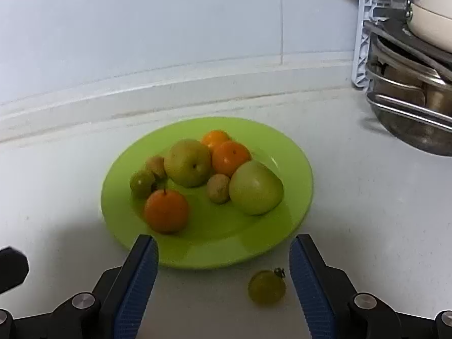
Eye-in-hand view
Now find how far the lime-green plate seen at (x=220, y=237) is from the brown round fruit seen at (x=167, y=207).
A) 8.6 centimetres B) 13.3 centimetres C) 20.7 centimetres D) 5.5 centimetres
D

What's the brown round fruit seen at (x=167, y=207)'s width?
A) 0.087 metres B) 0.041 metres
B

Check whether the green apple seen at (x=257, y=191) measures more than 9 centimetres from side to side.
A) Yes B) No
B

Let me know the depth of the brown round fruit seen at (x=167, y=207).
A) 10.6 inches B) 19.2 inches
A

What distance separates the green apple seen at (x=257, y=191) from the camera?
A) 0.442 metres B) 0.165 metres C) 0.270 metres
C

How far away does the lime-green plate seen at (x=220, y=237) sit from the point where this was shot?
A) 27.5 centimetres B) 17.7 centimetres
A

